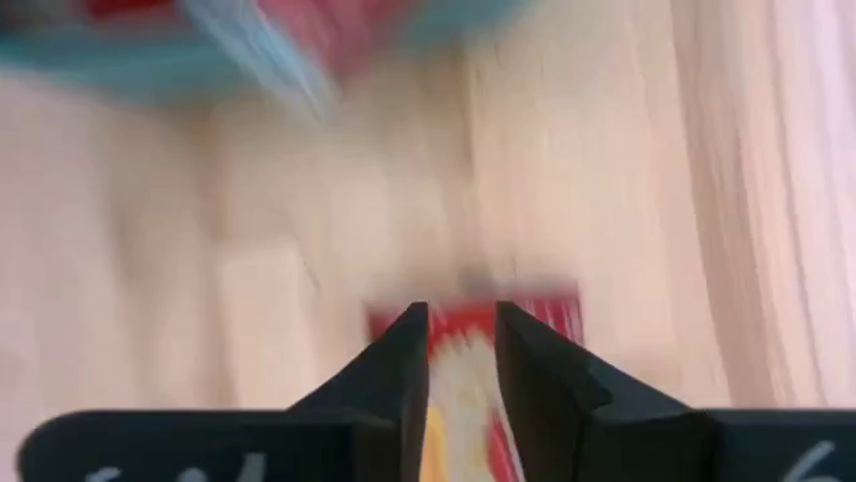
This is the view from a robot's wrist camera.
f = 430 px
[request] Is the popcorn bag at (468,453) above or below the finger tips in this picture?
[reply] below
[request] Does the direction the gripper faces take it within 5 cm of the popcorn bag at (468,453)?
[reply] no
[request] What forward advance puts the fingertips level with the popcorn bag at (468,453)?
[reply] 7.3 cm
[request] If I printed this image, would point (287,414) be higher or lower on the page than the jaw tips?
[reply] lower
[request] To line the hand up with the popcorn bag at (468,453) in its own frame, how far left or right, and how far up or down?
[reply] 1.1 cm to the right, 12.2 cm down
